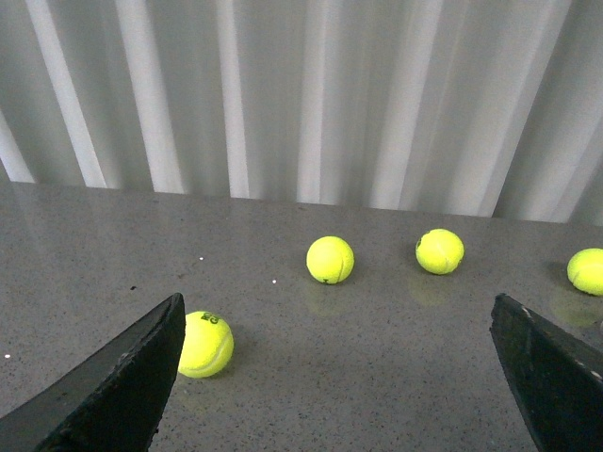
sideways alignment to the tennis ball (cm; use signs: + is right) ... -10.1
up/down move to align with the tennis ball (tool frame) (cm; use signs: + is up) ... -21.0
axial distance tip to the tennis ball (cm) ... 18.5
